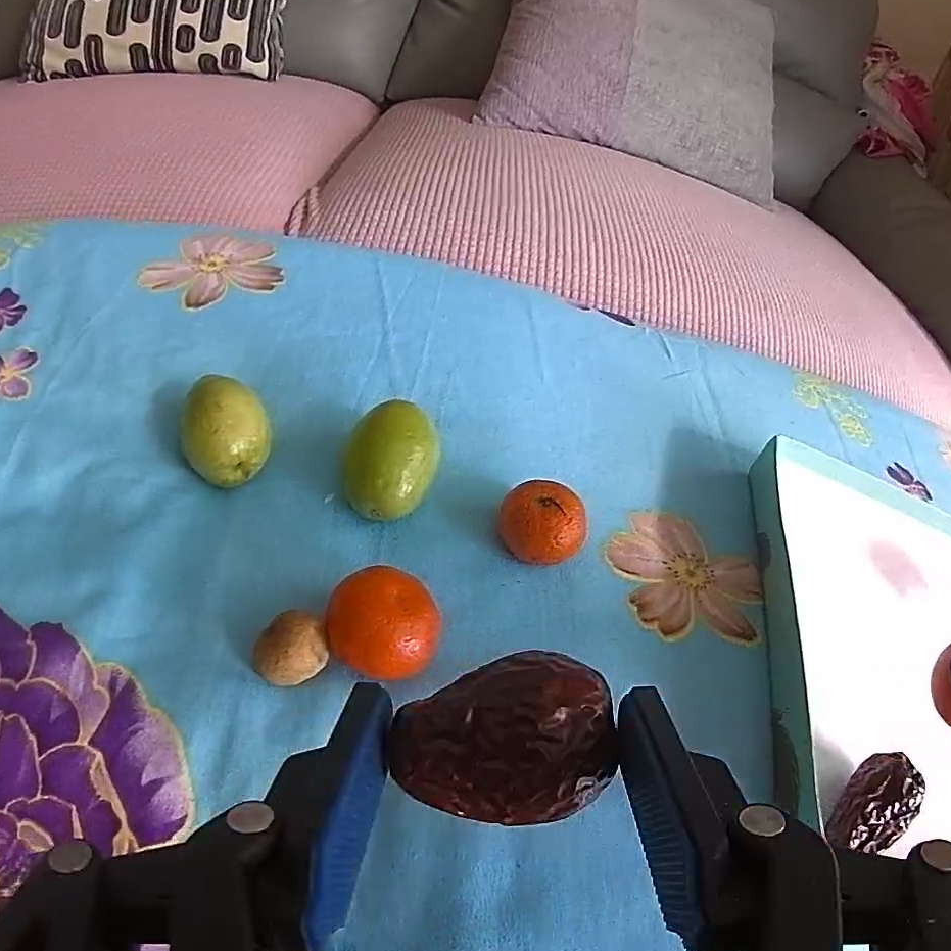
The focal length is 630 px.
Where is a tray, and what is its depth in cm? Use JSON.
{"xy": [875, 577], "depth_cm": 31.1}
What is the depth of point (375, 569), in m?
0.21
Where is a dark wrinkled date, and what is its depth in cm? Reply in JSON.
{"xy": [518, 743], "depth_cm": 10.8}
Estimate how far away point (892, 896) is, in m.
0.06
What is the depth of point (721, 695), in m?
0.24
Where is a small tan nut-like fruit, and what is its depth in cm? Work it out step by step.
Position in the image: (291, 651)
Edge pixels: (268, 625), (317, 673)
Span in the image = √((317 − 268)² + (673 − 625)²) = 69 px
Real span ≈ 2.2 cm
Distance from the camera = focal length × real span ÷ span in the image = 630 × 2.2 ÷ 69 = 20.1 cm
